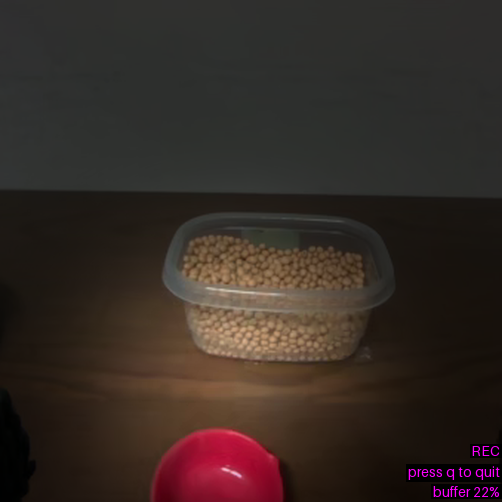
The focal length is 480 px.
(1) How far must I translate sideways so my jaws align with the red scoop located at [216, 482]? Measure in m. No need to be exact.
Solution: left by 0.02 m
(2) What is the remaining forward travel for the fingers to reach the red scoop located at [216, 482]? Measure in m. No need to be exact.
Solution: 0.11 m
